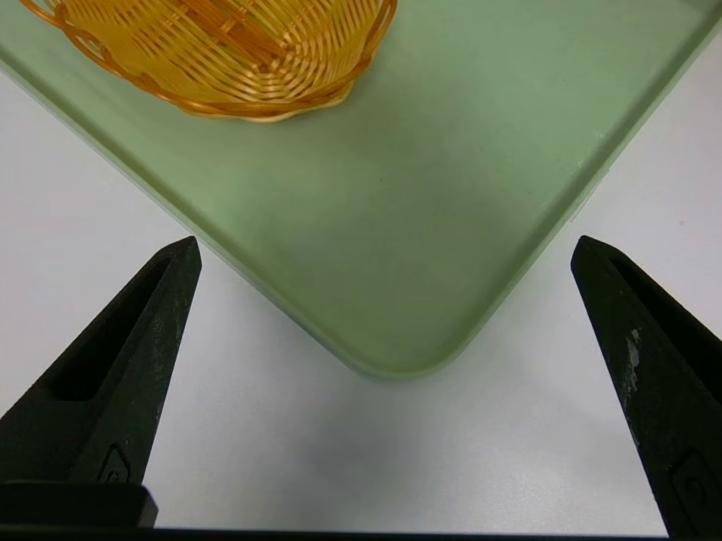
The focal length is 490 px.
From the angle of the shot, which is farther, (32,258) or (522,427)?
(32,258)

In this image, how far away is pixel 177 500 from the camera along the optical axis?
0.207 meters

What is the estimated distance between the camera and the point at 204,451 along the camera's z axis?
210mm

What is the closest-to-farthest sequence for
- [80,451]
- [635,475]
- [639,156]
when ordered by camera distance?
[80,451] → [635,475] → [639,156]

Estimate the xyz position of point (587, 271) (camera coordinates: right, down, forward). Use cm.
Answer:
(5.0, 0.0, 10.9)

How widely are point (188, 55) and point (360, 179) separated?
0.329 ft

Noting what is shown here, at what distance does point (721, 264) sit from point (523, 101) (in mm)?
112

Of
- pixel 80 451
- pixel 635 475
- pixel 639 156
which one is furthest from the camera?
pixel 639 156

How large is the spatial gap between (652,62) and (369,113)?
133 millimetres

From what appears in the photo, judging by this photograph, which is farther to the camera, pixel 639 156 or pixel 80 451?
pixel 639 156

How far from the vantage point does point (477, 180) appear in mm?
224

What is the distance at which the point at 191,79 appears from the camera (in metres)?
0.220

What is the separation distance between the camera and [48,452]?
0.062 metres

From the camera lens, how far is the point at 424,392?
0.691ft

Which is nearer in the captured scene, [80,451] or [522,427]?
[80,451]

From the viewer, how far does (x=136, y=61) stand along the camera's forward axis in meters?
0.205

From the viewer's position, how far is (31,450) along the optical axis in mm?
62

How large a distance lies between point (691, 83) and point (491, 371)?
163 millimetres

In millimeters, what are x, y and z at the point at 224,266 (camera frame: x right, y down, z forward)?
(-63, -2, 223)

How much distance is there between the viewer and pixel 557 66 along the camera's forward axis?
0.231 meters

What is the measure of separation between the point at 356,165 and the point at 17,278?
0.171 meters

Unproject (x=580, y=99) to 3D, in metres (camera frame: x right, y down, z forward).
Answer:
(0.101, -0.079, 0.228)

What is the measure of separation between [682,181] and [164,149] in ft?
0.786
